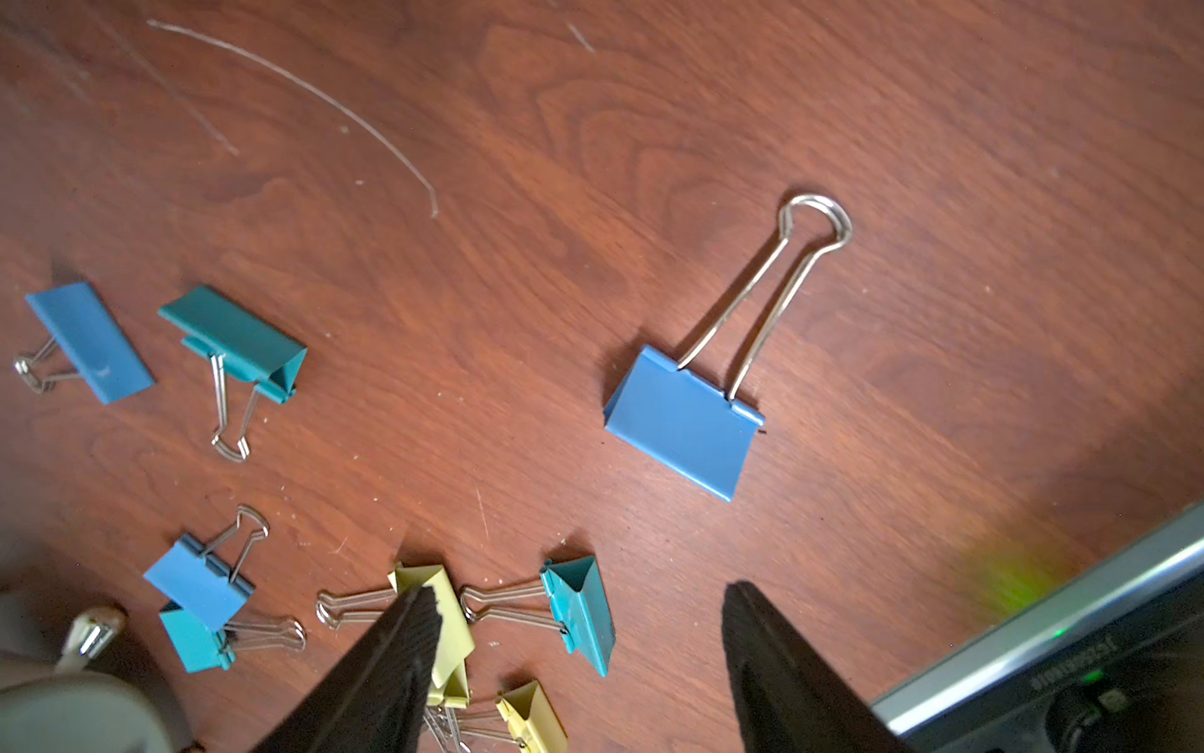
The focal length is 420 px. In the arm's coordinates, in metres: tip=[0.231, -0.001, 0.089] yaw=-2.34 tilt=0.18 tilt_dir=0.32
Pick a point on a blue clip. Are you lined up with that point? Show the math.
Blue clip: at (685, 423)
Spot straight below the gripper: (620, 423)
Offset right in the image: about 0.024 m
Offset up in the image: about 0.011 m
Image right, in the arm's axes = (cos(yaw), sin(yaw)) = (cos(-2.34), sin(-2.34)) = (-0.696, -0.718)
Image up, in the arm's axes = (-sin(yaw), cos(yaw)) = (0.718, -0.696)
Move = offset right * image right + offset up * image up = 0.024 * (-0.696, -0.718) + 0.011 * (0.718, -0.696) = (-0.009, -0.025) m
Target = tip + move = (0.231, -0.001) + (-0.009, -0.025) = (0.222, -0.026) m
Length of the move = sqrt((-0.009)^2 + (-0.025)^2) = 0.027 m
Lined up (within 0.02 m)? 0.027 >= 0.02, so no
